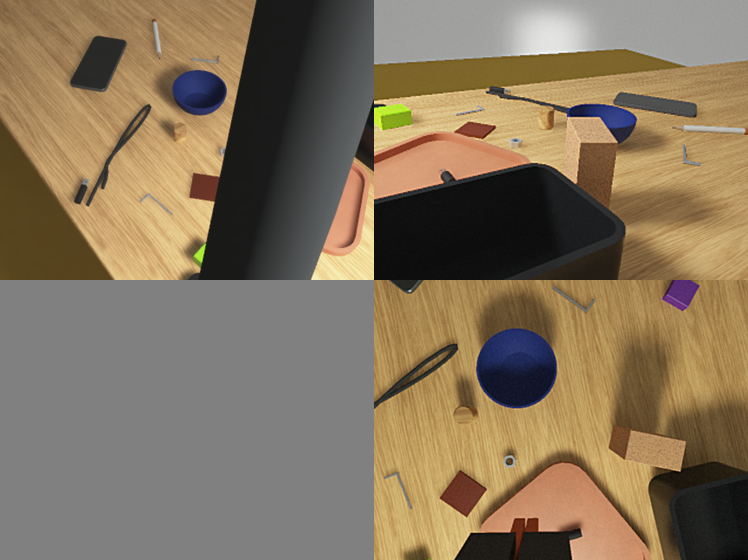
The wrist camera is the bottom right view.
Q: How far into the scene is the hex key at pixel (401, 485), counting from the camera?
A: 41.6 cm
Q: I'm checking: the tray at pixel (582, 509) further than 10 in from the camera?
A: Yes
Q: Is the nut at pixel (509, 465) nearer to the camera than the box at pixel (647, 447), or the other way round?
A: The box
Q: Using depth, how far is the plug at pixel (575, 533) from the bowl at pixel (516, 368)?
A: 24.1 cm
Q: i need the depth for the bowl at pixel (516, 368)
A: 41.4 cm
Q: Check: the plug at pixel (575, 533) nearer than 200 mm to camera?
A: No
